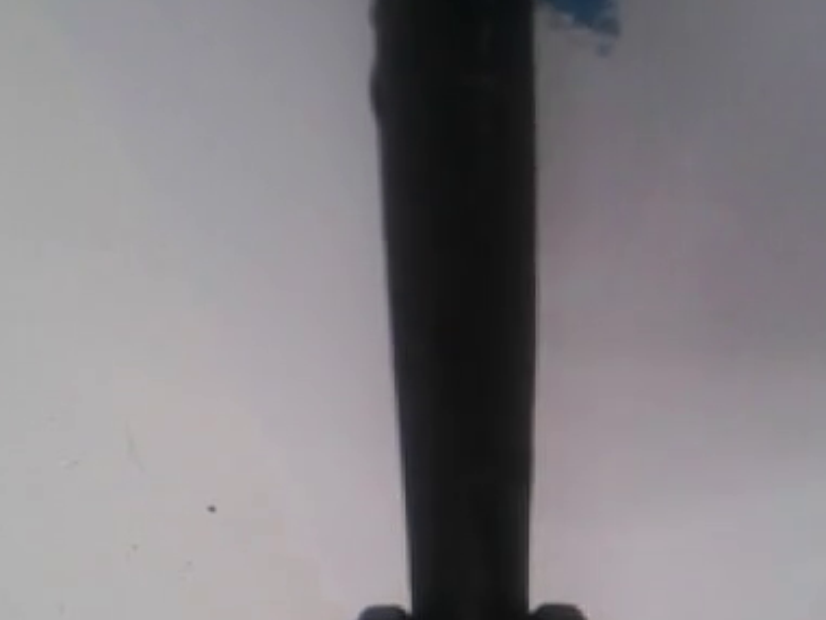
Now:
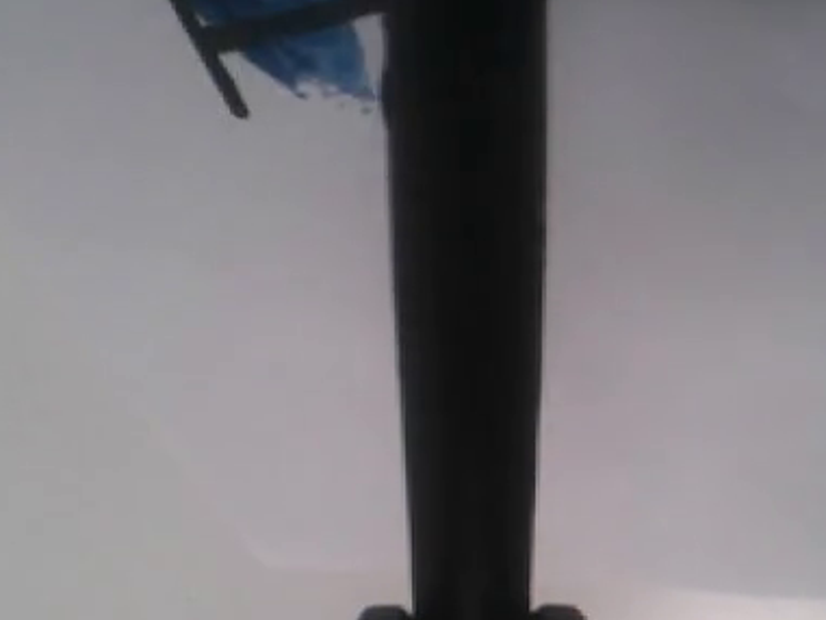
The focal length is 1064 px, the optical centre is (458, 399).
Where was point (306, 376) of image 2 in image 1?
[717, 535]
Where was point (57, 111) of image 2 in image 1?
hidden
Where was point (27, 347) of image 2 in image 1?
[362, 504]
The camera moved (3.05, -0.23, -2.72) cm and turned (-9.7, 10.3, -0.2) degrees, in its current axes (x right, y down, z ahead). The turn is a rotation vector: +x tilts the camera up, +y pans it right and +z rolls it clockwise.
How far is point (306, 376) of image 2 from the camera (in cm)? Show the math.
Match in image 1: (717, 535)
Lens distortion: small
With the camera's turn undone = (717, 535) rotated by (9.7, -10.3, 0.2) degrees = (519, 353)
Shift in x = 519 - 306 = 213 px
Pixels from centre = 519 - 458 = 61 px
Depth = (focal length * move right - pixels from centre * move ahead) / shift = (1064 * 3.05 - 61 * (-2.72)) / 213 = (3245.2 - (-165.92)) / 213 = 3411.12 / 213 = 16.0 cm
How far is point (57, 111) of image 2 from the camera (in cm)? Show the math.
Match in image 1: hidden, so can't triangulate
Estimated depth: about 14.2 cm
